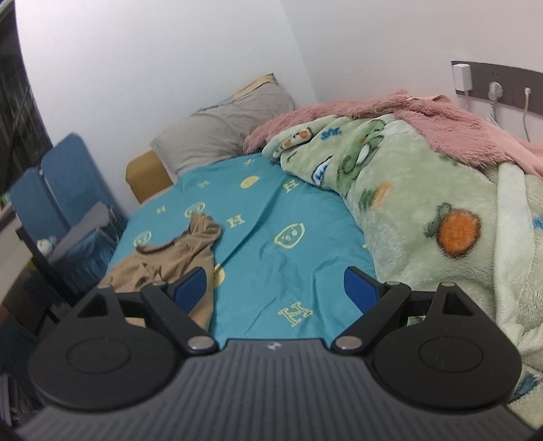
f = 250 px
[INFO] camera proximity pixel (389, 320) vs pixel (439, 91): pixel (389, 320)
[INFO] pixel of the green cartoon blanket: (424, 204)
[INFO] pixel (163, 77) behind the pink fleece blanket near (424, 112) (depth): 67.2 centimetres
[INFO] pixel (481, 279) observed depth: 15.8 centimetres
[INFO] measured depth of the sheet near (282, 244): 51.9 centimetres
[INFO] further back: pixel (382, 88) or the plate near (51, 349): no plate visible
